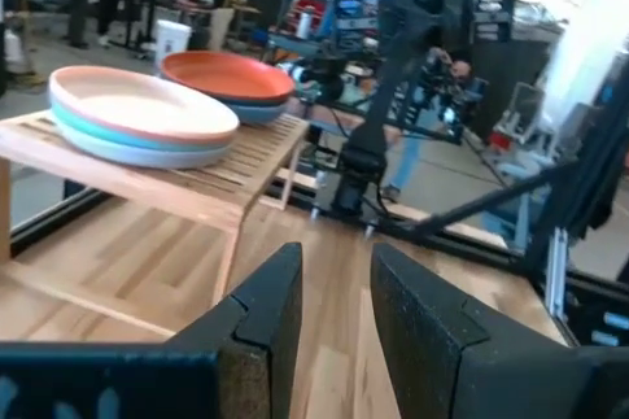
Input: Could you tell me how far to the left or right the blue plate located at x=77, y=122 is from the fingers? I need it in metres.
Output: Left: 0.207 metres
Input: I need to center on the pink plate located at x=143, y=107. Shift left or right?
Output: Left
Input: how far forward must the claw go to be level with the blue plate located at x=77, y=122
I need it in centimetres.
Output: ~26.2 centimetres
